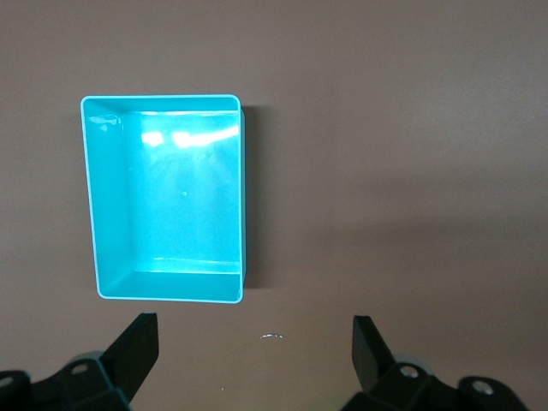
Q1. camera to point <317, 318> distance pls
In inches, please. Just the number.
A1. 25.1

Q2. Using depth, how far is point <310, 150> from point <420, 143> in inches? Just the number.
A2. 7.5

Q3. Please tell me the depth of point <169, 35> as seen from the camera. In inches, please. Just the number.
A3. 22.2

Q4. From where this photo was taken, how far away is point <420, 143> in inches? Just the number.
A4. 22.5

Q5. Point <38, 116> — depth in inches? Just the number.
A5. 23.6

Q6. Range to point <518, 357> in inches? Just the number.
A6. 24.8

